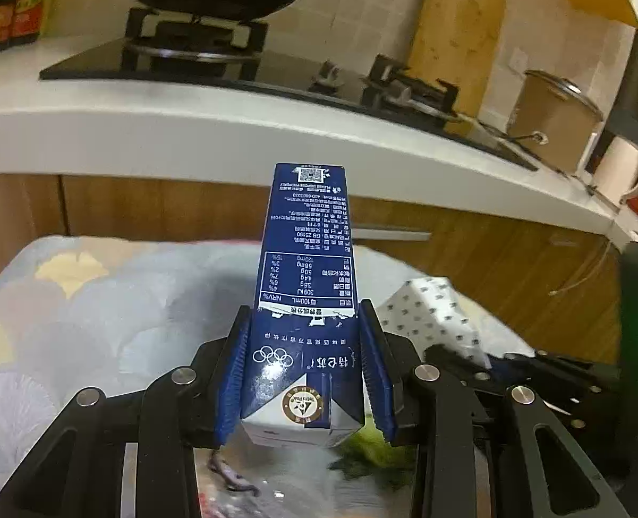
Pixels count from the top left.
how far the surface at (x=385, y=463) from the surface at (x=386, y=367)
Answer: approx. 11 cm
Which is nearer to us in this shot, the surface at (x=323, y=455) or the surface at (x=285, y=355)?
Answer: the surface at (x=285, y=355)
Is it more than 56 cm from the camera to the surface at (x=460, y=153)? Write 1 for yes and 0 for no.
Answer: 0
